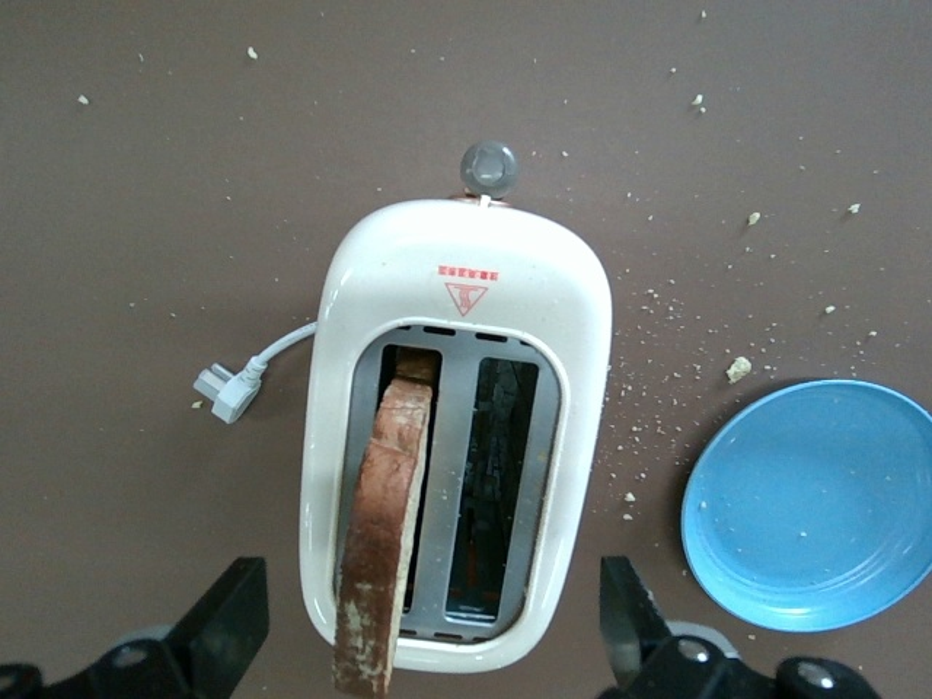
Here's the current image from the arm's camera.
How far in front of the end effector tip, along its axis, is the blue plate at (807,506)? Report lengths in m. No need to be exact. 0.25 meters more.
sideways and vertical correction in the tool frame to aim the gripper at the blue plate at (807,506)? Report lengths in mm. Go 262 millimeters to the right and 73 millimeters down.
